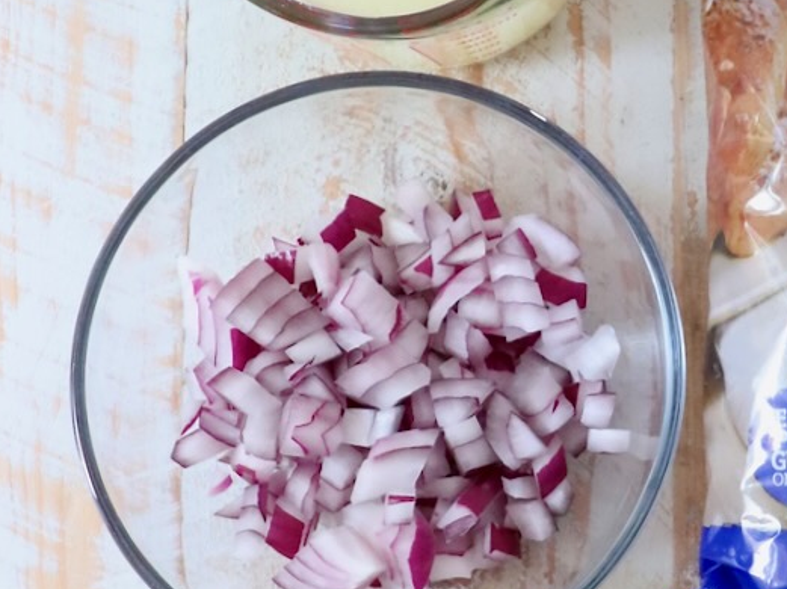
the diced red onion at pixel (398, 394) width (real):
11.0cm
